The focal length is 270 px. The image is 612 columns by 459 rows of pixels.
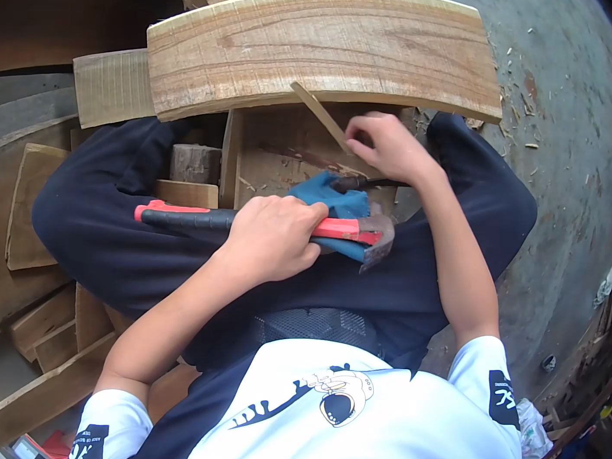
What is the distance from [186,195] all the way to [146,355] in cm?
33.9

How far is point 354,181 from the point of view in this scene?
462mm

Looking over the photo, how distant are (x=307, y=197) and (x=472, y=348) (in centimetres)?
31.4

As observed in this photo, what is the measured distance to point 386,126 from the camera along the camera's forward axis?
0.319 m

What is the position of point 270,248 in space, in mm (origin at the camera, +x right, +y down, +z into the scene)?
(-35, 19, 267)

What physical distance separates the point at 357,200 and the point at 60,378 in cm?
79.6

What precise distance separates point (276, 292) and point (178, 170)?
0.341 metres

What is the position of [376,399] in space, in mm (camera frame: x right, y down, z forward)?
(69, 148, 197)

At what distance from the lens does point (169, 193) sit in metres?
0.492

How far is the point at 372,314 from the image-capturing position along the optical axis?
14.52 inches

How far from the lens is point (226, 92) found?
1.031ft

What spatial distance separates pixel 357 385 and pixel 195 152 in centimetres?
48.9

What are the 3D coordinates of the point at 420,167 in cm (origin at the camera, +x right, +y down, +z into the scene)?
(14.6, -7.7, 30.9)

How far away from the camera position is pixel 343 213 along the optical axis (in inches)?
13.42

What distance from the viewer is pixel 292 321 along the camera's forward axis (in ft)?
1.054

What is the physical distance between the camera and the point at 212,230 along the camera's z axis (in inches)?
12.13

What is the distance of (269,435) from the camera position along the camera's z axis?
0.537 ft
